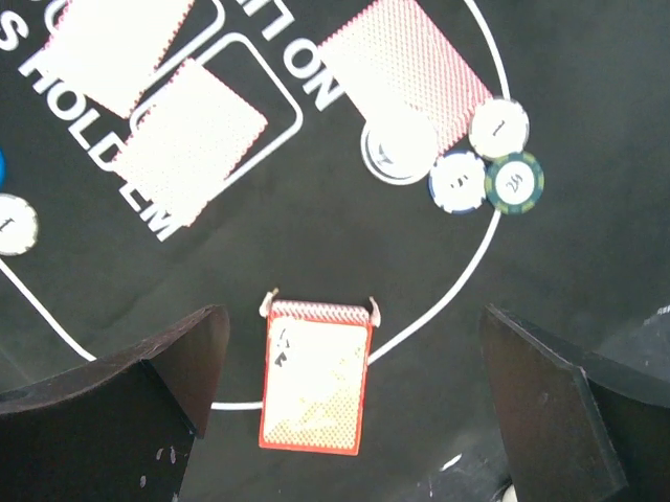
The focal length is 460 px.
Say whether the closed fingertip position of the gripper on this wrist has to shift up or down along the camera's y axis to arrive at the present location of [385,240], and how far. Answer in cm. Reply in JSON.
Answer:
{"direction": "up", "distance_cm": 2.8}

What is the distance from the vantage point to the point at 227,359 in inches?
12.35

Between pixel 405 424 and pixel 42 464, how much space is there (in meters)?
0.284

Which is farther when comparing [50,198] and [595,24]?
[50,198]

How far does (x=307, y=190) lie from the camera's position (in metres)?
0.297

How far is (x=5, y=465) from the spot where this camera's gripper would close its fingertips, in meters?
0.102

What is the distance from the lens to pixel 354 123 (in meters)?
0.291

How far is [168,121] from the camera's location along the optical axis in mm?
294

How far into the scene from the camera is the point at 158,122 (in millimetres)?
294

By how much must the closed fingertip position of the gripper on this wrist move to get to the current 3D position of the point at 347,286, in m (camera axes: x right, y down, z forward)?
(0.002, 0.003, 0.156)

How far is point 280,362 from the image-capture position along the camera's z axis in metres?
0.292

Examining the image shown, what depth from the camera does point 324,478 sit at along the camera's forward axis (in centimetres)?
32.4

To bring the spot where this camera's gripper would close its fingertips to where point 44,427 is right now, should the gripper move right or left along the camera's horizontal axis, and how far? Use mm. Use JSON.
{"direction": "left", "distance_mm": 47}

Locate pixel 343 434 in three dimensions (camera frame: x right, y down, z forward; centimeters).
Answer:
(0.6, 12.1, 29.7)

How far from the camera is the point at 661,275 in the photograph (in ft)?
0.977

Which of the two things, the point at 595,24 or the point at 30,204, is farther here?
the point at 30,204

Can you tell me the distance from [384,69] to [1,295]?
29.4 centimetres

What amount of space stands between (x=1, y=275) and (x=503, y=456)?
1.204 feet

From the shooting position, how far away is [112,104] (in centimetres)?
29.4

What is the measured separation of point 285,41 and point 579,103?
193mm

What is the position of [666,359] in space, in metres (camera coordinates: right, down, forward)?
(0.235, 0.077, 0.305)

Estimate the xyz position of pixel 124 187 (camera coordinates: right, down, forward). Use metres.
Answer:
(-0.136, -0.041, 0.300)

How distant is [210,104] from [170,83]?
28 mm
